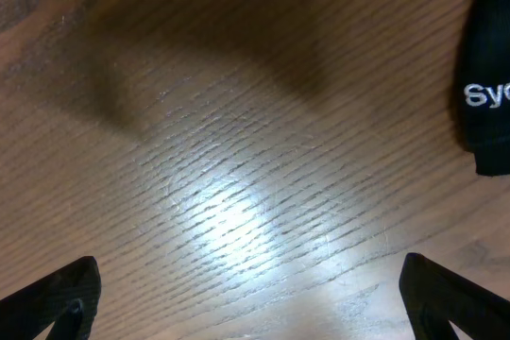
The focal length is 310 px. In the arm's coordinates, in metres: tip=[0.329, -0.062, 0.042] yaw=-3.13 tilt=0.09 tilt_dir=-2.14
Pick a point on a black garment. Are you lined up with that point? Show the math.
Black garment: at (505, 61)
Going straight down, the gripper lands at: (242, 203)
Offset right in the image: about 0.101 m
Offset up in the image: about 0.065 m
Image right, in the arm's axes = (cos(yaw), sin(yaw)) = (cos(-3.13), sin(-3.13)) = (-1.000, -0.012)
Image up, in the arm's axes = (-sin(yaw), cos(yaw)) = (0.012, -1.000)
Move = offset right * image right + offset up * image up = 0.101 * (-1.000, -0.012) + 0.065 * (0.012, -1.000) = (-0.100, -0.066) m
Goal = tip + move = (0.329, -0.062) + (-0.100, -0.066) = (0.229, -0.128) m
Length of the move = sqrt((-0.100)^2 + (-0.066)^2) = 0.120 m
Lined up (within 0.02 m)? 0.120 >= 0.02, so no
